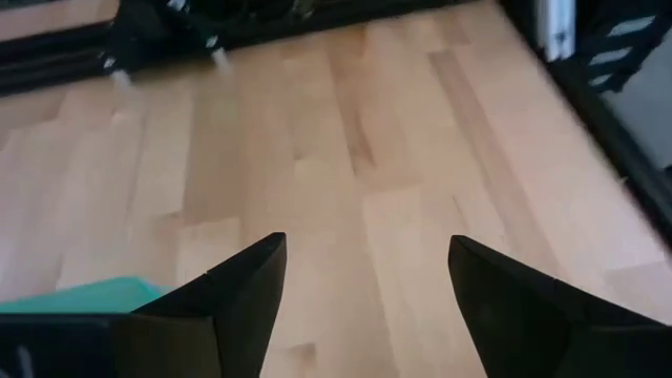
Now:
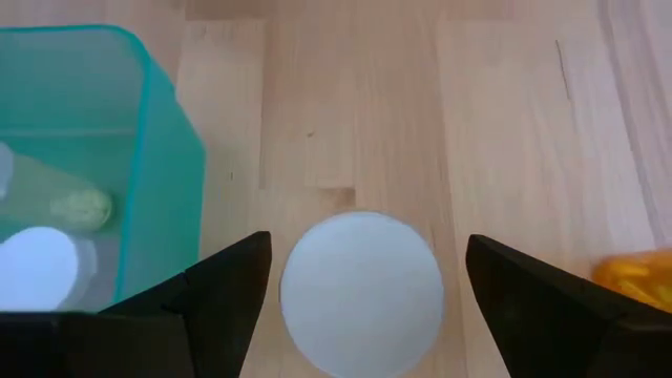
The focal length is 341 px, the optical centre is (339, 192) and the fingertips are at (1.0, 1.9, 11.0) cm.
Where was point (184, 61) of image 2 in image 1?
[181, 257]
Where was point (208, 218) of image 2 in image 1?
out of view
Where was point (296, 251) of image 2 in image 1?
out of view
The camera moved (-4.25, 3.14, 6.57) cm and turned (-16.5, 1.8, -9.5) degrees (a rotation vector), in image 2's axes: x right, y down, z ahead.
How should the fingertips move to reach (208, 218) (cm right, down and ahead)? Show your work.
Match in image 1: out of view, so can't triangulate
Depth ≈ 17.3 cm
Right of the camera = (x - centre x) · depth / focal length = (208 - 339) · 17.3 / 341 = -6.6 cm
Down from the camera = (y - centre y) · depth / focal length = (218 - 192) · 17.3 / 341 = 1.3 cm
From the fingertips = (right, down, depth) - fingertips = (-6.6, 1.3, 17.3) - (1.0, 1.9, 11.0) = (-7.6, -0.6, 6.3) cm
Is that point where the fingertips would close? no
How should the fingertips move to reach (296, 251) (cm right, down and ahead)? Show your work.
Match in image 1: out of view, so can't triangulate
Depth ≈ 9.8 cm
Right of the camera = (x - centre x) · depth / focal length = (296 - 339) · 9.8 / 341 = -1.2 cm
Down from the camera = (y - centre y) · depth / focal length = (251 - 192) · 9.8 / 341 = 1.7 cm
From the fingertips = (right, down, depth) - fingertips = (-1.2, 1.7, 9.8) - (1.0, 1.9, 11.0) = (-2.2, -0.2, -1.2) cm
Is that point where the fingertips would close? maybe
